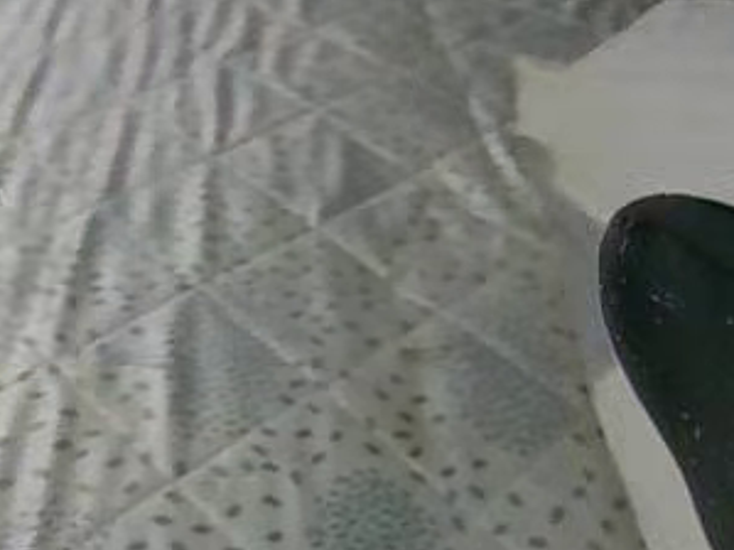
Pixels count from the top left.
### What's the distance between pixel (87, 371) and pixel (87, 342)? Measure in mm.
21 millimeters

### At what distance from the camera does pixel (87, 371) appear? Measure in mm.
533 millimeters

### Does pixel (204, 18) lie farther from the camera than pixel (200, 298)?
yep

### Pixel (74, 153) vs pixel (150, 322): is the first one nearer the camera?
nope

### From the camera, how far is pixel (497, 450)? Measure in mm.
535 millimeters

